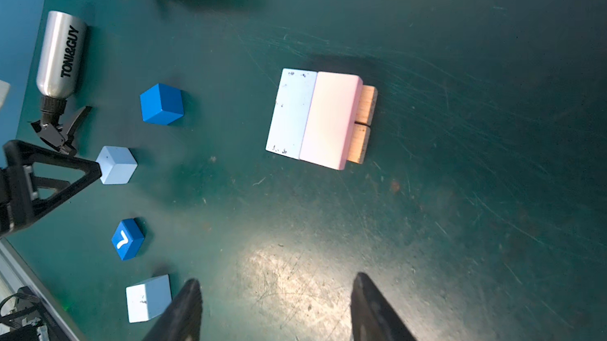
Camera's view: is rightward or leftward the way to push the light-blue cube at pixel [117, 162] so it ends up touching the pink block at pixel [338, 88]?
rightward
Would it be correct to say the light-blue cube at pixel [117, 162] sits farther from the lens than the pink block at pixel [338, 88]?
yes
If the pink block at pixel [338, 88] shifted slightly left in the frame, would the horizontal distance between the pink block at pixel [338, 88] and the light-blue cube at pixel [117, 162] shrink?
yes
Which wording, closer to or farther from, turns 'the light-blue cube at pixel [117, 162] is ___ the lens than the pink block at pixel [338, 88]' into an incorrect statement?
closer to
